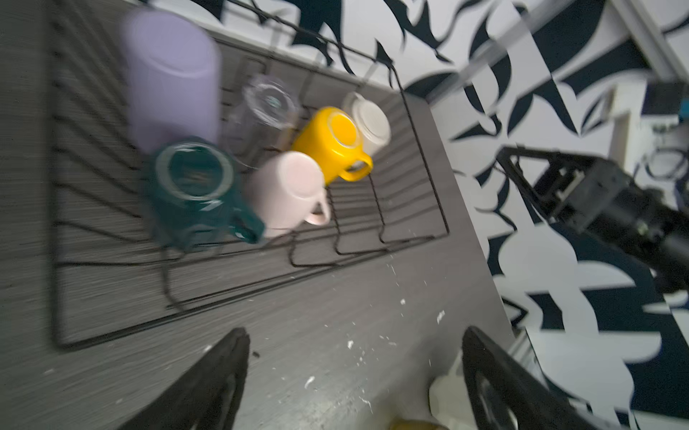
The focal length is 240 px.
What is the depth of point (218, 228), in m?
0.22
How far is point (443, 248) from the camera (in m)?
0.59
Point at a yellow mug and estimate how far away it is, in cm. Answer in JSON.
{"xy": [328, 141], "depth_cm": 30.7}
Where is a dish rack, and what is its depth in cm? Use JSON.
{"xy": [125, 285], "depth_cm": 24.4}
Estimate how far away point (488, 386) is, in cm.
7.8
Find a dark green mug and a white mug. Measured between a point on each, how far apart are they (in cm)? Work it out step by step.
Dark green mug: at (195, 203), depth ≈ 18.4 cm
White mug: at (283, 191), depth ≈ 24.1 cm
Offset across the image ≈ 5.3 cm
Depth offset = 24.1 − 18.4 = 5.7 cm
Distance = √(offset across the image² + depth offset²) = √(5.3² + 5.7²) = 7.8 cm
